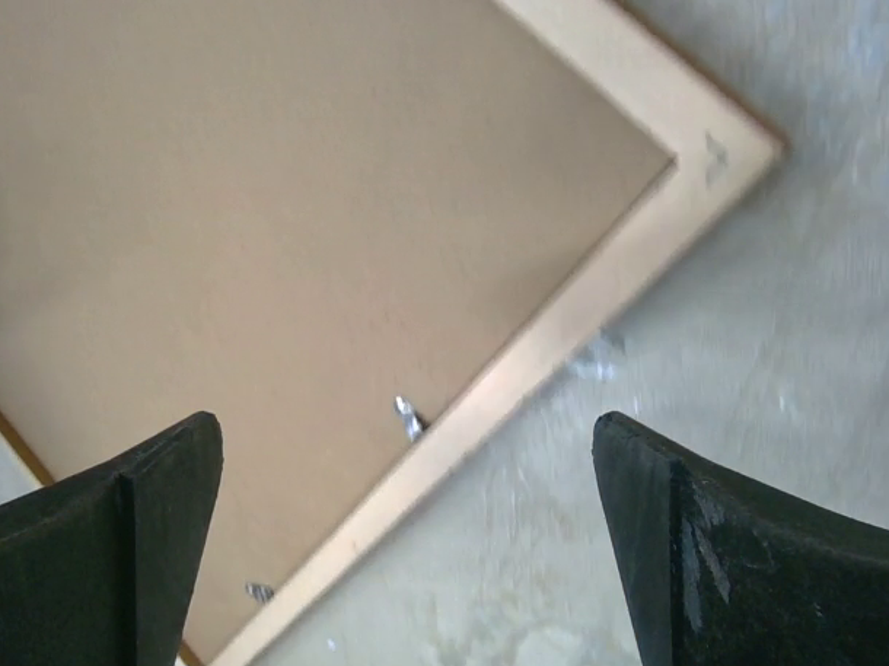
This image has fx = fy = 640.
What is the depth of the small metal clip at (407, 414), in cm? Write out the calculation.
True span: about 1.8 cm
Opposite edges: (398, 395), (419, 437)
Span in the image = sqrt((419 - 398)^2 + (437 - 395)^2) = 47 px
Depth = focal length * true span / span in the image = 640 * 1.8 / 47 = 24.5 cm
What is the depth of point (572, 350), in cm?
19.2
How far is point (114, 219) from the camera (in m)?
0.299
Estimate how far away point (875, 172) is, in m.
0.139
